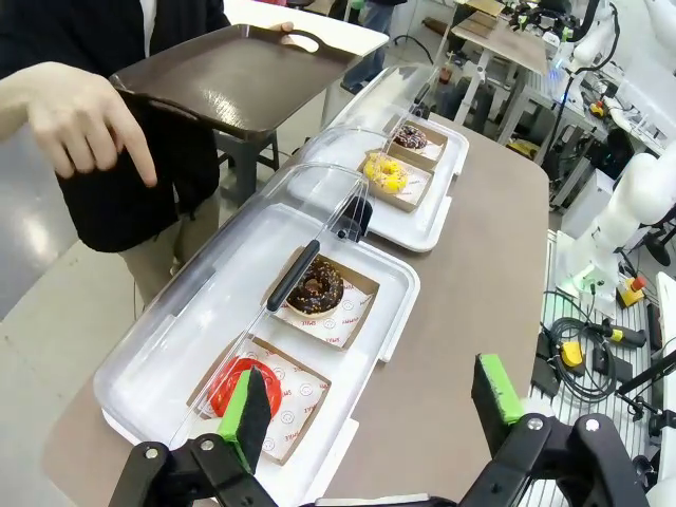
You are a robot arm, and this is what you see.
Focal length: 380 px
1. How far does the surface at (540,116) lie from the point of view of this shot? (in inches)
I'd say 94.1 inches.
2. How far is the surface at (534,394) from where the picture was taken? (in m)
About 0.709 metres.
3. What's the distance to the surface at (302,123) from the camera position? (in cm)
244.6 centimetres from the camera.
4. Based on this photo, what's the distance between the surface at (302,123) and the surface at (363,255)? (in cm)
About 204.2 centimetres.
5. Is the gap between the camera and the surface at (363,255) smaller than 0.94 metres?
yes
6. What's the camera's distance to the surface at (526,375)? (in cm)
About 57.1 centimetres from the camera.
